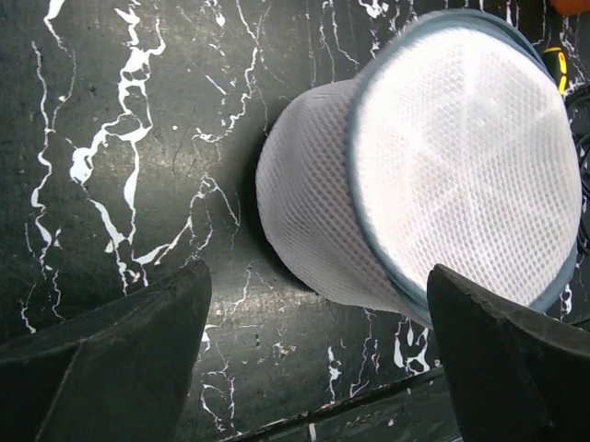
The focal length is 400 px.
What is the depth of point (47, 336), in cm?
8.2
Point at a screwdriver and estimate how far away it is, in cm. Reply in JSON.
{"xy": [554, 59], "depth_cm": 42.0}
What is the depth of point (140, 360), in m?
0.093
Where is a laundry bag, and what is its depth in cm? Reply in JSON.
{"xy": [418, 177], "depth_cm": 20.1}
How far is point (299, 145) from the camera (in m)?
0.219
